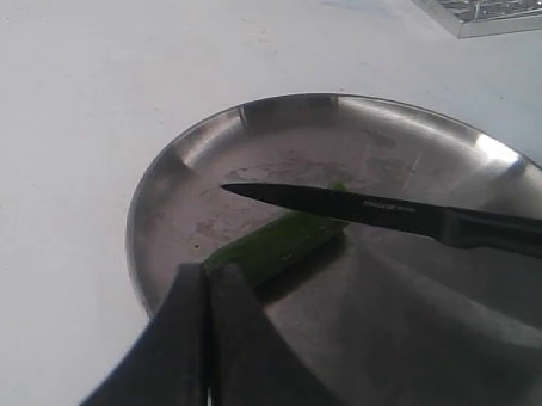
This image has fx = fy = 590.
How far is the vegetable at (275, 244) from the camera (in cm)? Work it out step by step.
True span ≈ 2.3 cm
Edges: (265, 226), (287, 266)
Span in pixels = √((287 − 265)² + (266 − 226)²) = 46 px
Depth = focal length × true span / span in pixels = 590 × 2.3 / 46 = 29.5 cm
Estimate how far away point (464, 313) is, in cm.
28.5
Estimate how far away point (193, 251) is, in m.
0.309
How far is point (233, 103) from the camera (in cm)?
43.4
